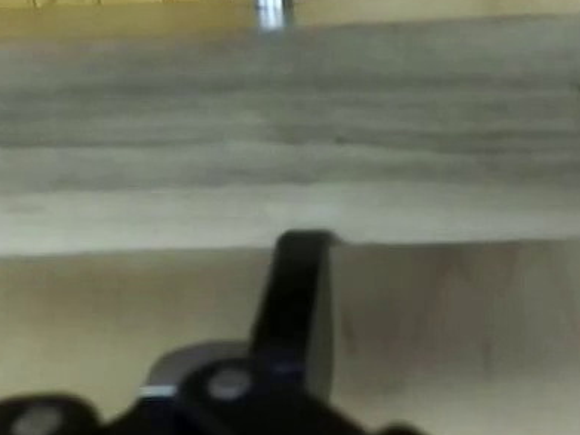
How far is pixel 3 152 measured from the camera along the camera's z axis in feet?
0.500

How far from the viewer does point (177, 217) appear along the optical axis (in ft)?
0.500

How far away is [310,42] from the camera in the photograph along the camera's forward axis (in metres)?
0.140

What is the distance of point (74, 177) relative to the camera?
0.499 feet

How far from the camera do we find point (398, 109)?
0.465 ft

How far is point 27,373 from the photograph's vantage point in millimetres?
273

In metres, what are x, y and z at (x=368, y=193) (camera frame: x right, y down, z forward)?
(0.011, -0.003, 0.147)

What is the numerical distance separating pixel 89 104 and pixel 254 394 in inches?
2.03

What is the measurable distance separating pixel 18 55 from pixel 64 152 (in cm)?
1.4

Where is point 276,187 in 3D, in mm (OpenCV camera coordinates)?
(-2, -4, 149)

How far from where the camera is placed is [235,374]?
11.9 cm

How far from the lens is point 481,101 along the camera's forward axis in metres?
0.140

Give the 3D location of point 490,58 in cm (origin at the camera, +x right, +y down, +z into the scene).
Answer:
(2.6, -2.1, 13.7)

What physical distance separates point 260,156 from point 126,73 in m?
0.021

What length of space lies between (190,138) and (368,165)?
24 mm

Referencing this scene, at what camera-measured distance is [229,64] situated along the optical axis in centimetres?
14.3
